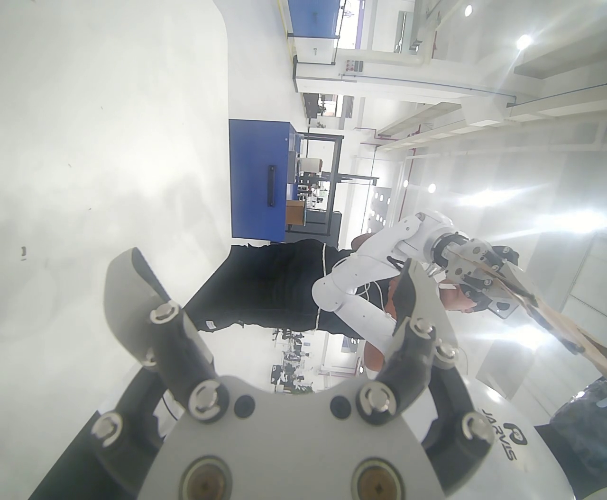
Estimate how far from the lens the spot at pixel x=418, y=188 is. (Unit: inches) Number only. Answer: 257.0
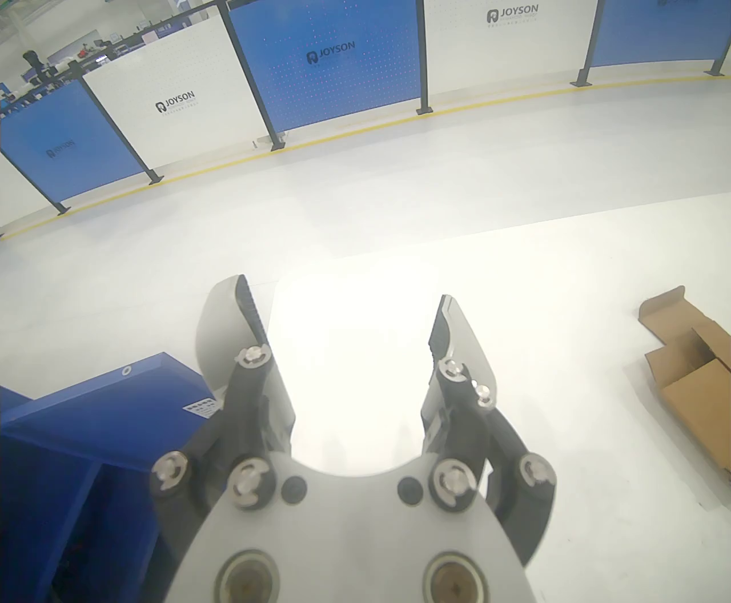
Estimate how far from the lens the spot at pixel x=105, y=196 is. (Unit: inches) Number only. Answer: 120.9
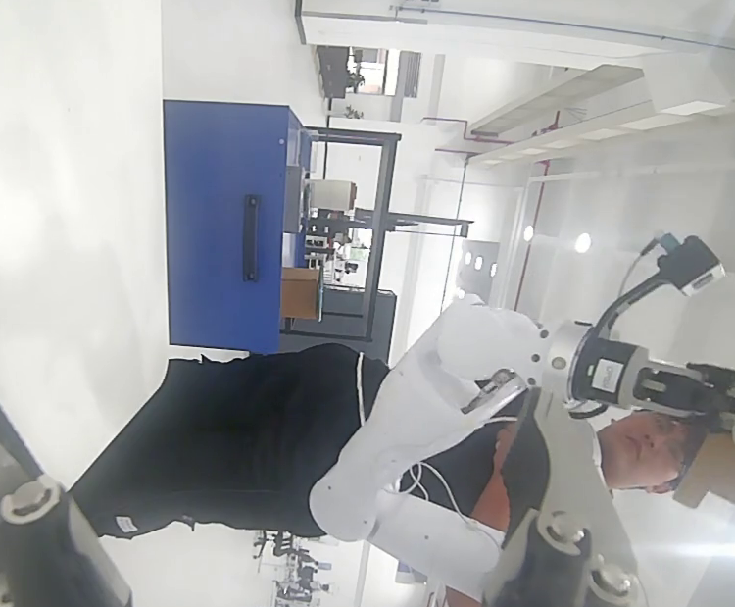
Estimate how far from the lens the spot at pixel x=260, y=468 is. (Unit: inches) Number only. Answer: 33.6
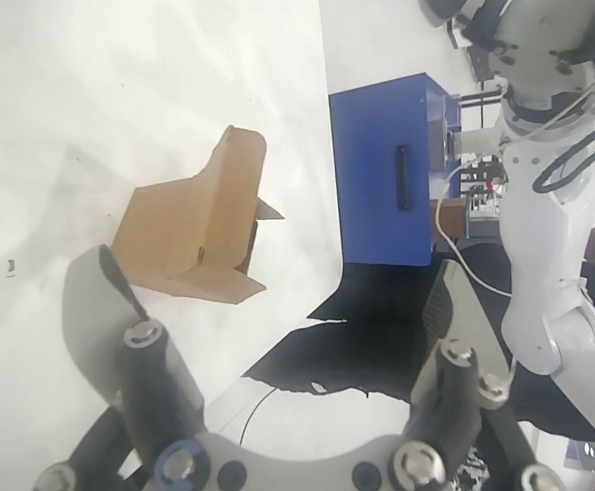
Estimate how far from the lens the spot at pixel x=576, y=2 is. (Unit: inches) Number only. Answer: 7.2
